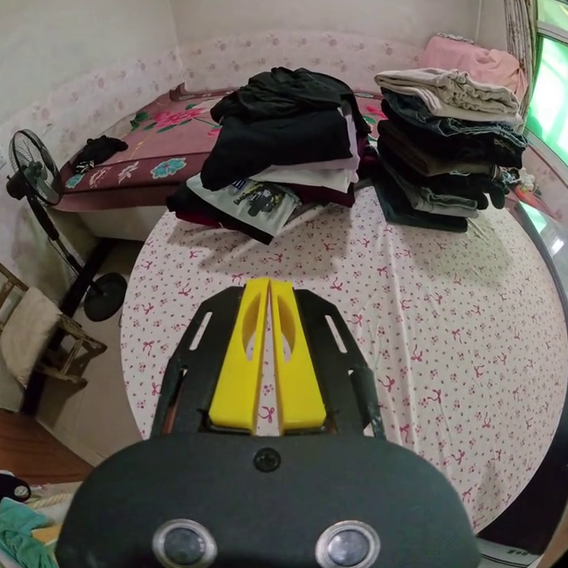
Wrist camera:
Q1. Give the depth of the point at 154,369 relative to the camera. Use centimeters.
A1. 35.8cm

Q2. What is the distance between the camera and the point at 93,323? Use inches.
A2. 46.6in

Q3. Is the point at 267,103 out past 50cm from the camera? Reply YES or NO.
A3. NO

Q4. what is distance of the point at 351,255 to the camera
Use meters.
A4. 0.489m

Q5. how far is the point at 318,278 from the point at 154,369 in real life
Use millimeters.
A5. 362mm

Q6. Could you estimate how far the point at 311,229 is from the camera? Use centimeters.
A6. 53.6cm

